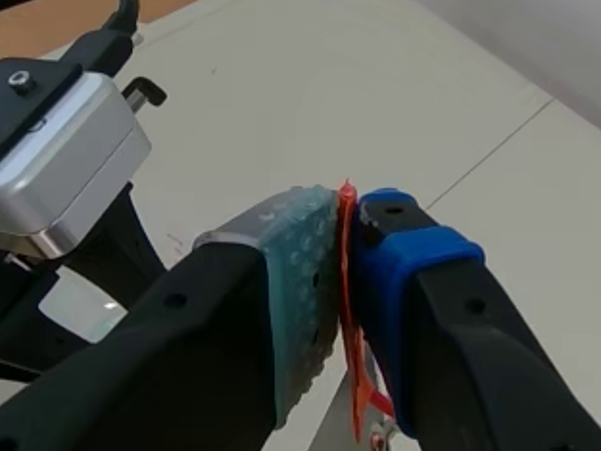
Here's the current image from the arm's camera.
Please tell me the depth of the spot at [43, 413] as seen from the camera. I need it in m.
Maybe 0.073m.

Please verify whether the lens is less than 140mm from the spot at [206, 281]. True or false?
True.

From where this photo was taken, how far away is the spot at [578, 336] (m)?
Approximately 0.488m.

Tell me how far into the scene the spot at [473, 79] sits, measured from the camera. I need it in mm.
Maybe 620mm.

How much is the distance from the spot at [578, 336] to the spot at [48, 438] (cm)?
That's roughly 47.1cm.

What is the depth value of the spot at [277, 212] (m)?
Estimated at 0.116m.

